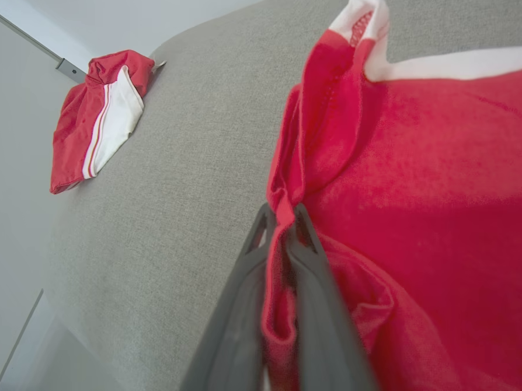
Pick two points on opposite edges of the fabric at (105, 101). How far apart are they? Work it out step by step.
Real size ≈ 23.0 cm
Edge pixels: (64, 190), (129, 50)
Apparent size = √((129 − 64)² + (190 − 50)²) = 154 px
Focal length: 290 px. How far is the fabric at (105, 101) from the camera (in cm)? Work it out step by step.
Depth = focal length × real size / apparent size = 290 × 23.0 / 154 = 43.3 cm
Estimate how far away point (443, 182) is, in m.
0.142
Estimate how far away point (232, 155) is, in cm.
24.7
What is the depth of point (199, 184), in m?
0.257
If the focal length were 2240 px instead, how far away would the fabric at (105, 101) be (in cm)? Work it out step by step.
Depth = focal length × real size / apparent size = 2240 × 23.0 / 154 = 334.5 cm
